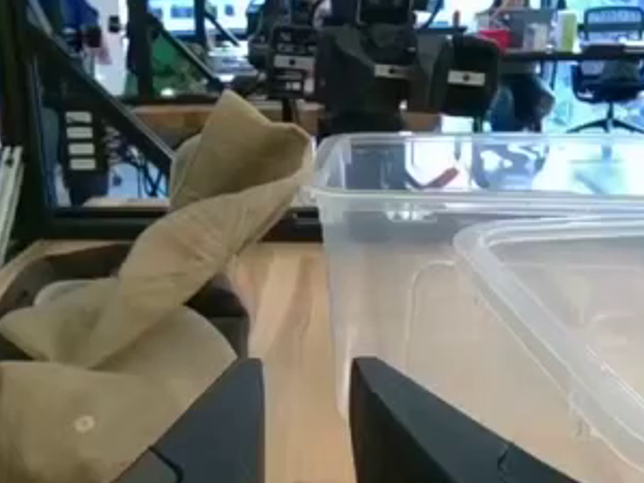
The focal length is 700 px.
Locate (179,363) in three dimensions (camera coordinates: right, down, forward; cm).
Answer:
(-7.1, 6.1, 34.3)

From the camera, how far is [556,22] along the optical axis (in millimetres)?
3855

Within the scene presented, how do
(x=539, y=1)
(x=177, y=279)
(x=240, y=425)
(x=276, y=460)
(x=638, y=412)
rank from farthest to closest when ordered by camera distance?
(x=539, y=1) > (x=276, y=460) > (x=177, y=279) > (x=638, y=412) > (x=240, y=425)

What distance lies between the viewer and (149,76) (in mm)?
2178

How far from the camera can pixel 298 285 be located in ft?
2.146

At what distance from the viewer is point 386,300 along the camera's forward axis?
361 millimetres

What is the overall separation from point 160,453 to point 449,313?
0.294 m

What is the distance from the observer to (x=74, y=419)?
296 mm

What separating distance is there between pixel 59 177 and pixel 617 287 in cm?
64.2

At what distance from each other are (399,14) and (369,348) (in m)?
0.317

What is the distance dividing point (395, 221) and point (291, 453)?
0.495ft

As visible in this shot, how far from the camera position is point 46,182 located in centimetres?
76.3

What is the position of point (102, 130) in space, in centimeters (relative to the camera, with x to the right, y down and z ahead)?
(-25.9, -13.0, 81.2)

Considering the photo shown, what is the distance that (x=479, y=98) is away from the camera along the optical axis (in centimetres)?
58.5

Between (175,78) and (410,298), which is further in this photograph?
(175,78)

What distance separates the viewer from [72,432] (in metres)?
0.294

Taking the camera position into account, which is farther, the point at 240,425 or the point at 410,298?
the point at 410,298

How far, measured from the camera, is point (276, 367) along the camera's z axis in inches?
19.69

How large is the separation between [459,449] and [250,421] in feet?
0.077

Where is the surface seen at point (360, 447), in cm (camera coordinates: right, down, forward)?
(0.5, 2.9, 9.8)

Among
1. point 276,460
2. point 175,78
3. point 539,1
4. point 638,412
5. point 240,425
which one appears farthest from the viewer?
point 539,1

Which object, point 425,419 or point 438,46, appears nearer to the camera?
point 425,419
